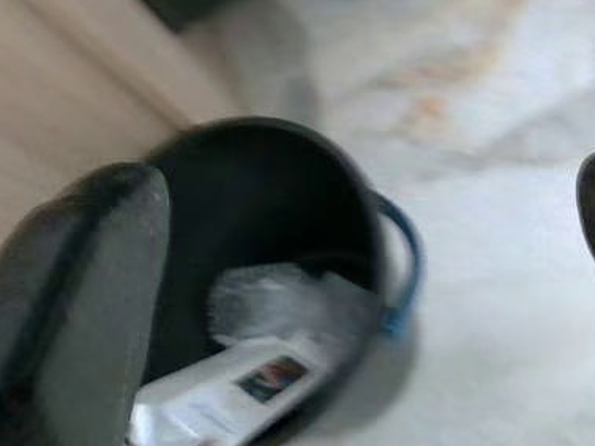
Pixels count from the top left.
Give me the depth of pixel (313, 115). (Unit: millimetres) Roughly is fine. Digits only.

888

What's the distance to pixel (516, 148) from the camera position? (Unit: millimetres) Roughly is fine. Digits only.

771

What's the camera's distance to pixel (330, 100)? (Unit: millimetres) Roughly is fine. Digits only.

886

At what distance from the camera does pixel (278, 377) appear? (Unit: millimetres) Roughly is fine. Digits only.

598

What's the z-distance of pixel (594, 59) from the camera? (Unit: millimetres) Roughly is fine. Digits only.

775

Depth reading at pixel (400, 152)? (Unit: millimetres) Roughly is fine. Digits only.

826

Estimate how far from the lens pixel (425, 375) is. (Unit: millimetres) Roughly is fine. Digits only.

721

